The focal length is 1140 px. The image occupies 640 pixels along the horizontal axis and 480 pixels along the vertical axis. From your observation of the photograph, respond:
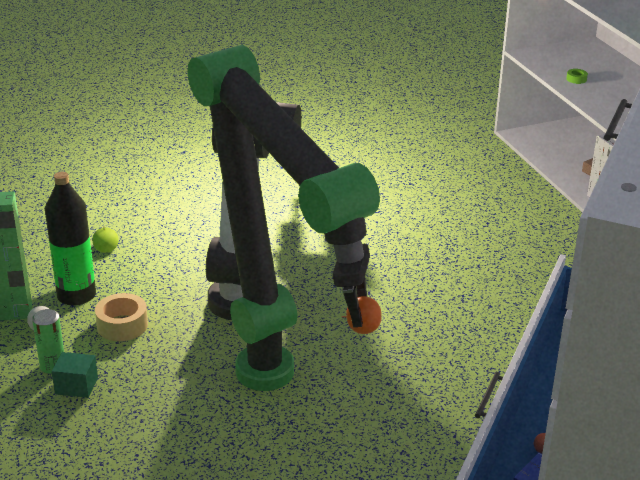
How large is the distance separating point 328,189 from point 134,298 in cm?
82.1

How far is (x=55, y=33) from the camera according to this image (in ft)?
12.622

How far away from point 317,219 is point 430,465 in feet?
1.897

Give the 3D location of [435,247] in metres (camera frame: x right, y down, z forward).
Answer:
(0.281, 0.018, 2.770)

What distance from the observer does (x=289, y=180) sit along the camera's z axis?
9.955 ft

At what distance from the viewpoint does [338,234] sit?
1.873 metres

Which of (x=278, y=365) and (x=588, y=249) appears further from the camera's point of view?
(x=278, y=365)

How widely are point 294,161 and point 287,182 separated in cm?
111.8

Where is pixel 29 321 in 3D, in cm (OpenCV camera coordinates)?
(-62.3, 17.5, 244.4)

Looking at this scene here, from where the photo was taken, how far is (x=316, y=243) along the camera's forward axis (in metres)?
2.779

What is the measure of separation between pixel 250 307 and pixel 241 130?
35.4cm

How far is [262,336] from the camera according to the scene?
2.244 meters

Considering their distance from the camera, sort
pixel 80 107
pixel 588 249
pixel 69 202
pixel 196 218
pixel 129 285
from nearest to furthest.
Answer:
pixel 588 249 < pixel 69 202 < pixel 129 285 < pixel 196 218 < pixel 80 107

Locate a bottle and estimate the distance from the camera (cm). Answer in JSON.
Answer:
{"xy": [69, 243], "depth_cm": 246.6}

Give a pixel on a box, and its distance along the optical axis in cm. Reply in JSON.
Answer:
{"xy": [75, 374], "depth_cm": 226.3}

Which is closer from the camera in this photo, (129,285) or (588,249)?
(588,249)

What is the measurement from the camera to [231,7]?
159.87 inches

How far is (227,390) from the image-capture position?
231.8 cm

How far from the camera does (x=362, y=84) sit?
353.7 centimetres
